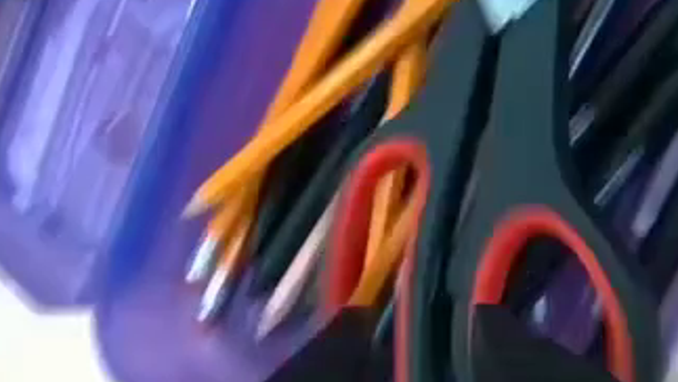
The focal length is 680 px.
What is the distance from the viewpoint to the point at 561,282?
15.0cm

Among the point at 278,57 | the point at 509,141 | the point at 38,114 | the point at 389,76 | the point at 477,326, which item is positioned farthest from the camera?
the point at 38,114

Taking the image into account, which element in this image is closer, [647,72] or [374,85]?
[647,72]

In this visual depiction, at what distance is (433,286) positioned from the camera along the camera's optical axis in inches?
5.17

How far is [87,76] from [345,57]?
115 millimetres

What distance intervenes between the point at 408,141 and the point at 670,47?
2.45 inches

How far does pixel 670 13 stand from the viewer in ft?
0.477

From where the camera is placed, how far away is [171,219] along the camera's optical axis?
20.8 cm

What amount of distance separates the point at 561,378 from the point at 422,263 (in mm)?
56

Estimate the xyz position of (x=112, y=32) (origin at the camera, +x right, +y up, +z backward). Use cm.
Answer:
(-8.1, 5.7, -25.0)

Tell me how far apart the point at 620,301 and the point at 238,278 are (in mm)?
117

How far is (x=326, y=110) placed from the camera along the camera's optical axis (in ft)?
0.578

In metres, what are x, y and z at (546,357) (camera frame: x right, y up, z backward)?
(0.026, -0.021, -0.084)

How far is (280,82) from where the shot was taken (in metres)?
0.202

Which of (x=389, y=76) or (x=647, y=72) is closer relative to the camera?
(x=647, y=72)

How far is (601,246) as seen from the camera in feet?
0.358

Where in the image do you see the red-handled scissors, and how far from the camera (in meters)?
[506,110], 0.125 meters

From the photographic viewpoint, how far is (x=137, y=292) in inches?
8.09
